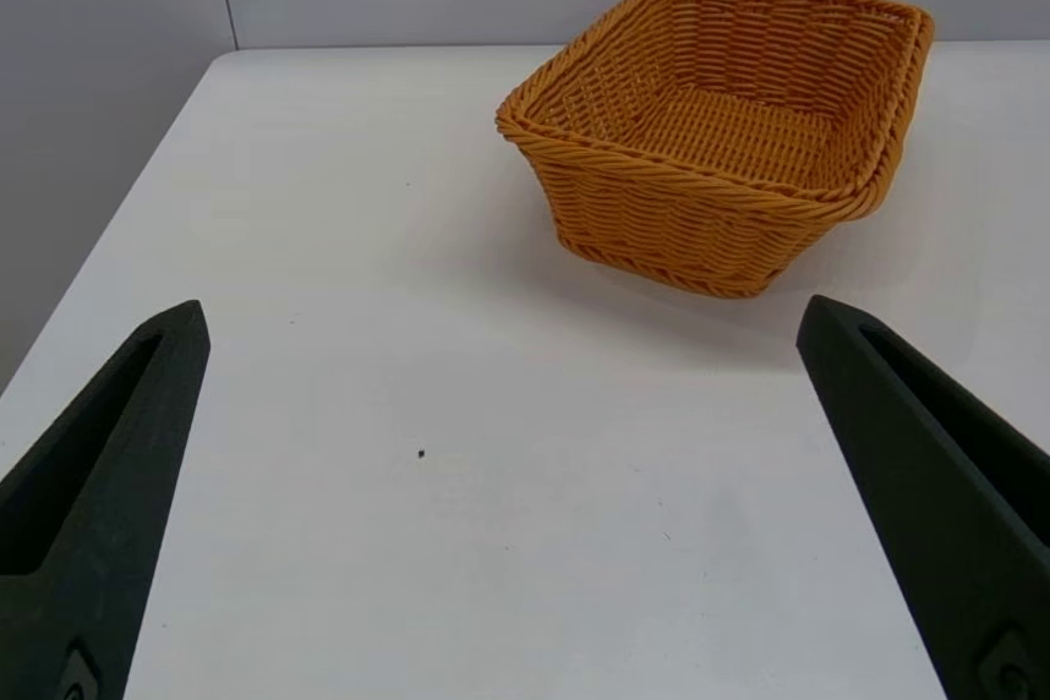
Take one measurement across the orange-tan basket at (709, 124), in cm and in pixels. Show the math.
Physical span ≈ 19.6 cm
Edges: (528, 80), (893, 171)
Apparent span = sqrt((893 - 528)^2 + (171 - 80)^2) = 376 px
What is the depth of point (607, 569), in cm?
32.3
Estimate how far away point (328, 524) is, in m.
0.341
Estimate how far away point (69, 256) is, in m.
0.884
